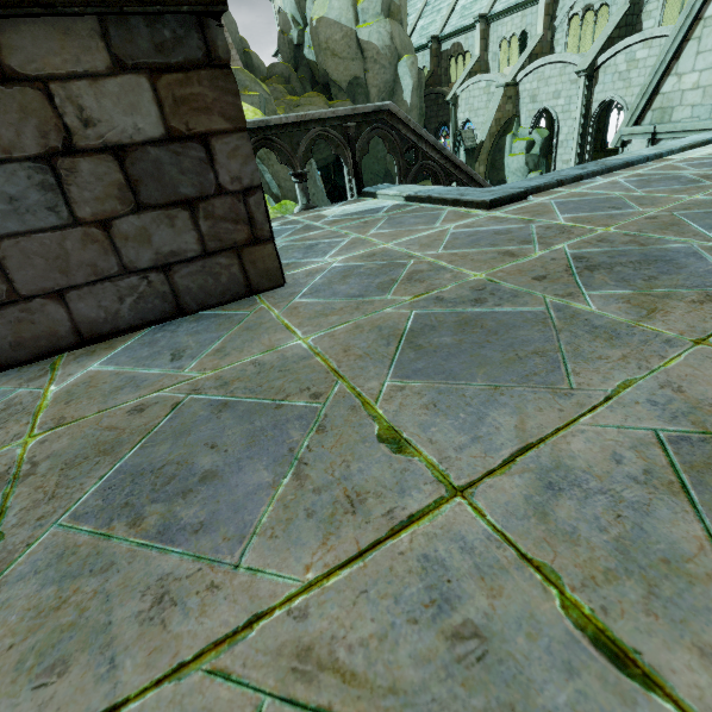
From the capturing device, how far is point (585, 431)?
1.15 meters

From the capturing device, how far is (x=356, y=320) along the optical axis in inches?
82.2

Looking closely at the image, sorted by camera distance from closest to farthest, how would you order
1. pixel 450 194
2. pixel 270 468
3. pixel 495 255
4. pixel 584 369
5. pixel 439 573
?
pixel 439 573 < pixel 270 468 < pixel 584 369 < pixel 495 255 < pixel 450 194

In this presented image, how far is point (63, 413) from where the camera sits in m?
1.71

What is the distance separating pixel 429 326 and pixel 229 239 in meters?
1.46

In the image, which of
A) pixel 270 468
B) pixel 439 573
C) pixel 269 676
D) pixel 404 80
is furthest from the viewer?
pixel 404 80

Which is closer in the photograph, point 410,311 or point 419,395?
point 419,395

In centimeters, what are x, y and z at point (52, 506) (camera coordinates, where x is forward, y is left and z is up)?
(123, 95, -47)

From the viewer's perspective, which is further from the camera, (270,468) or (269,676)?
(270,468)

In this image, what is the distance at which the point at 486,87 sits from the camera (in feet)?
93.8

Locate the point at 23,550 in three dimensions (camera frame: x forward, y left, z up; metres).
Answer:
(1.10, 0.93, -0.55)

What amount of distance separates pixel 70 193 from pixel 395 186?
15.6 ft

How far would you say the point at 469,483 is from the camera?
106 cm

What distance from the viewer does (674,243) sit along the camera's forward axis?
2.38 m

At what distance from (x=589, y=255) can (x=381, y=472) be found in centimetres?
217

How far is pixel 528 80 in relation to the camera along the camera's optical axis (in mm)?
25729

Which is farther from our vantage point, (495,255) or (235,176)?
(495,255)

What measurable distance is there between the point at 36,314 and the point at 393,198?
447 cm

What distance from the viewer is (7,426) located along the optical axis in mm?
1686

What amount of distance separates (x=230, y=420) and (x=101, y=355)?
1.23 metres

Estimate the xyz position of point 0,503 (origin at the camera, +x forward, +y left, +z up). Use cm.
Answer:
(128, 116, -48)

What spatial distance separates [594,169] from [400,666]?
19.0 ft

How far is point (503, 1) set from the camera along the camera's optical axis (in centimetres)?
2905
